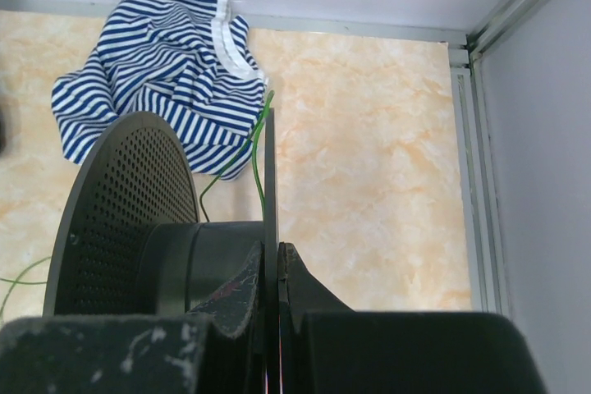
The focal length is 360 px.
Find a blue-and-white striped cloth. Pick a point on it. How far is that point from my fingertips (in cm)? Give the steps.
Where the fingertips would meet: at (277, 248), depth ≈ 14.9 cm
Blue-and-white striped cloth: at (160, 74), depth ≈ 38.3 cm
Ahead = object depth − fingertip depth = 38.3 − 14.9 = 23.4 cm
Right of the fingertips ≈ -13.3 cm
Down from the fingertips ≈ -15.6 cm
Straight-line distance = √(ahead² + right² + down²) = √(23.4² + (-13.3)² + (-15.6)²) = 31.1 cm
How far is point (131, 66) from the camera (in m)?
0.396
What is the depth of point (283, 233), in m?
0.406
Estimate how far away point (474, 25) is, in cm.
49.8
